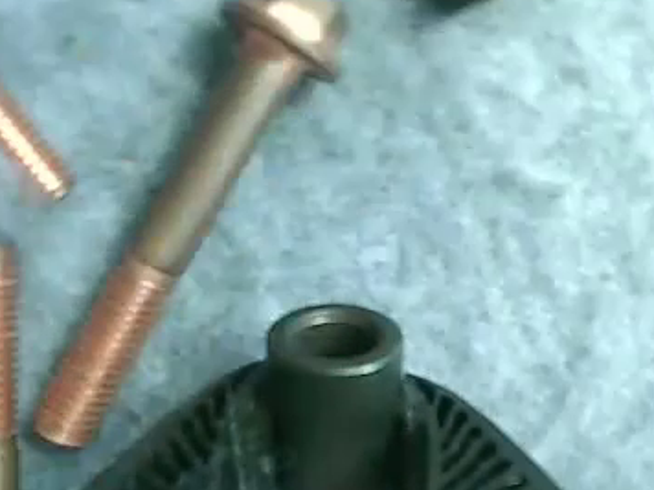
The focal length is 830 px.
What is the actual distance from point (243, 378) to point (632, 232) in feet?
0.24

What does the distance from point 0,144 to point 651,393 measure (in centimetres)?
11.5

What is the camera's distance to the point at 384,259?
13.6 centimetres

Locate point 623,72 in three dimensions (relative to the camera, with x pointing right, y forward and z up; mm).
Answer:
(52, 143, 30)

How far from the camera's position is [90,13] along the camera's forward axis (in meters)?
0.12

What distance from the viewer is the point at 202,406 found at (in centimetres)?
11.2

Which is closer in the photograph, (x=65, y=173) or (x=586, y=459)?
(x=65, y=173)

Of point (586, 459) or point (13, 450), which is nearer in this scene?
point (13, 450)

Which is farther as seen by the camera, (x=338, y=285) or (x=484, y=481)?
(x=338, y=285)

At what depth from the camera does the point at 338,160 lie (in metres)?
0.13

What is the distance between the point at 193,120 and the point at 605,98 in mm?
71

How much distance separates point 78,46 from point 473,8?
0.06m

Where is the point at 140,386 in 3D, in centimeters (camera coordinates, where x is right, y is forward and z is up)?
(-2.9, 13.0, -2.2)

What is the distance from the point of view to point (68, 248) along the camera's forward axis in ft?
0.42

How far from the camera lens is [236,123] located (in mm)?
121

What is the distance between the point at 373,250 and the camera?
136 mm

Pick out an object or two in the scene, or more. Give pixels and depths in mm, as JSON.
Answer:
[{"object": "black sleeve", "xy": [335, 467], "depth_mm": 110}, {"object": "copper bolt", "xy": [201, 189], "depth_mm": 121}]

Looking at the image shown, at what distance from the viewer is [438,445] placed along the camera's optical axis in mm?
107
